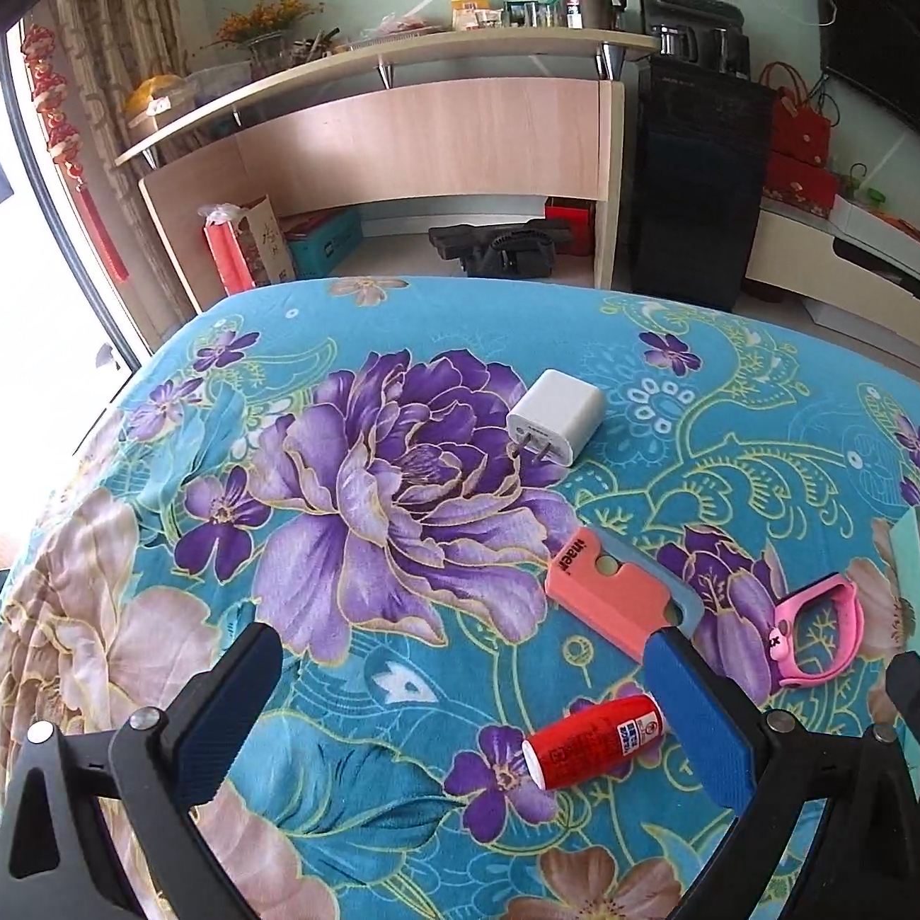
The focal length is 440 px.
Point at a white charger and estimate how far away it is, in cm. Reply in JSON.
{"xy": [559, 413], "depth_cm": 22.1}
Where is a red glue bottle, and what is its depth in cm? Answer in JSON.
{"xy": [594, 739], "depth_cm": 13.5}
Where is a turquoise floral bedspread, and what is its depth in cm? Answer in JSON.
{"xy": [311, 464], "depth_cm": 24.6}
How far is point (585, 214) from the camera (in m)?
1.050
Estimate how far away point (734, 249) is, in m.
0.856
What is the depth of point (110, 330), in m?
1.043
